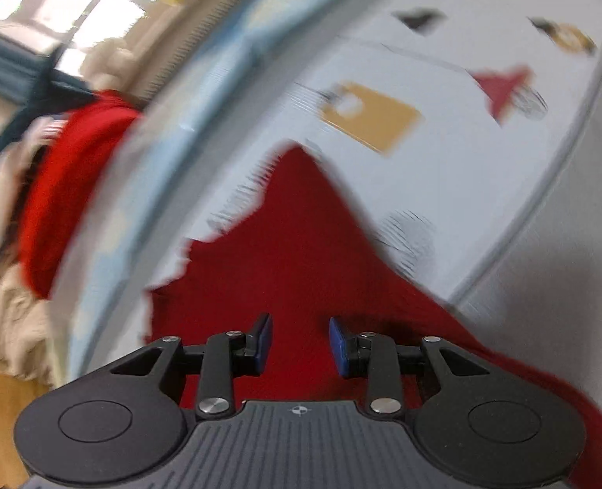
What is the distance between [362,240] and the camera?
0.21m

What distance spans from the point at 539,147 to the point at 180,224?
43.4cm

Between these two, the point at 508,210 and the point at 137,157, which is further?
the point at 137,157

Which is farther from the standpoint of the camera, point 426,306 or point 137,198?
point 137,198

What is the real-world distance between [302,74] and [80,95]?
70.1cm

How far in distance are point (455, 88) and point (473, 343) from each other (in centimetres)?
21.0

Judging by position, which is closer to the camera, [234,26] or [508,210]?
[508,210]

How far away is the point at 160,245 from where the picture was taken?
42.5 centimetres

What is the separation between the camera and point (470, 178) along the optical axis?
180 mm

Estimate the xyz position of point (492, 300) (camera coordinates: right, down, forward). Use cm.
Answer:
(11.9, 3.4, 15.0)

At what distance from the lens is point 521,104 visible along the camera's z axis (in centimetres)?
16.3

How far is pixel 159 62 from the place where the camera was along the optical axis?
0.82m

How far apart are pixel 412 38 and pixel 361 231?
0.24 metres

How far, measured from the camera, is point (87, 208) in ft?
1.82

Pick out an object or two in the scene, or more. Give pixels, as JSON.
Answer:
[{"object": "window", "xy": [88, 14]}]

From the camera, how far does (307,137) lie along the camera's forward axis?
294mm

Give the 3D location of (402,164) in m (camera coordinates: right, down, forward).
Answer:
(0.082, -0.064, 0.218)

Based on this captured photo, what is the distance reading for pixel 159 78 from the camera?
85.9cm
